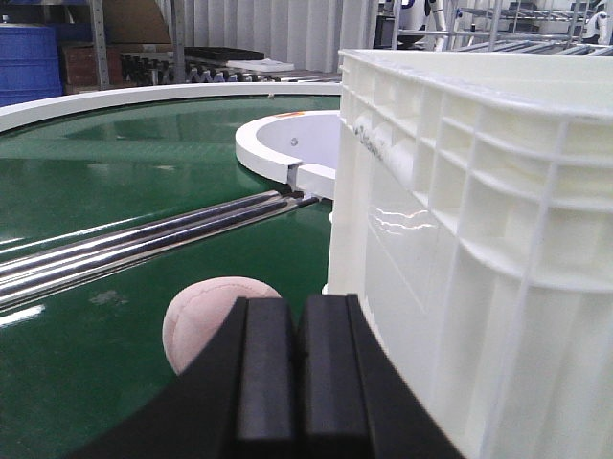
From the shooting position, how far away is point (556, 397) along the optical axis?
170 mm

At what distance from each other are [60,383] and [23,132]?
88.2 centimetres

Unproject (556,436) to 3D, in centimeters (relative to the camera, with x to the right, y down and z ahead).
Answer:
(9.8, 8.5, 17.5)

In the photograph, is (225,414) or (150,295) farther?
(150,295)

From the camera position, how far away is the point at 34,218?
60.6cm

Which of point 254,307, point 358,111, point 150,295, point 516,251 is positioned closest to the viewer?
point 254,307

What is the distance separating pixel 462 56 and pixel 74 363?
1.260ft

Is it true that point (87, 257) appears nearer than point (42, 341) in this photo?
No

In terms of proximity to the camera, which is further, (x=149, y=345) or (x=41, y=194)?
(x=41, y=194)

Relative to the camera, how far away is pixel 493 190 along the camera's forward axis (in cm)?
15.8

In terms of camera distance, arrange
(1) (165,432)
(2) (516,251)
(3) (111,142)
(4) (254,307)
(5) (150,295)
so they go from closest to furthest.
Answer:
(1) (165,432) → (4) (254,307) → (2) (516,251) → (5) (150,295) → (3) (111,142)

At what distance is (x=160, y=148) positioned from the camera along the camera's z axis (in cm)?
93.9

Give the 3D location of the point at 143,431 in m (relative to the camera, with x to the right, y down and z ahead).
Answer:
(-0.021, 0.032, 0.068)

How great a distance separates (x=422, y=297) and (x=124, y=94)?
132.7 centimetres

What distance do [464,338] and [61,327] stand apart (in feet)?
1.078

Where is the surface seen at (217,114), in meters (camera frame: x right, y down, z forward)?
(-0.199, -0.254, 1.280)

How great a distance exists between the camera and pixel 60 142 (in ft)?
3.197

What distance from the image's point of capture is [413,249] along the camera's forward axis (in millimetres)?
233

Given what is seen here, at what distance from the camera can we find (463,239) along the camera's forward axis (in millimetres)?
169

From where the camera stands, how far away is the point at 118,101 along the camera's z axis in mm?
1356

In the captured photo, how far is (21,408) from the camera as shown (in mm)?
309

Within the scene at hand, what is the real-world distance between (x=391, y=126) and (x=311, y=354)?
0.185m

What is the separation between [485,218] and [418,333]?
0.314ft
